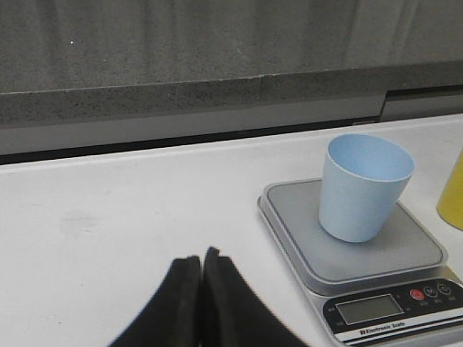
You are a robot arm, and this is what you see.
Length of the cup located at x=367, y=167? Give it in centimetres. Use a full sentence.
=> The span of the cup located at x=367, y=167 along its longest direction is 9.9 centimetres.
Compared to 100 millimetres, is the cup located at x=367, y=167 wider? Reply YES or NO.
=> NO.
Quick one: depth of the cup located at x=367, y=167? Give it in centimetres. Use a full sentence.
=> The cup located at x=367, y=167 lies at roughly 42.8 centimetres from the camera.
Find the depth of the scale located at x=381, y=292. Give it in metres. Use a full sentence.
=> From the lens, the scale located at x=381, y=292 is about 0.399 metres away.
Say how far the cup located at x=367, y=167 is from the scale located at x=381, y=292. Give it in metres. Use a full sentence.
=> The direct distance between the cup located at x=367, y=167 and the scale located at x=381, y=292 works out to 0.115 metres.
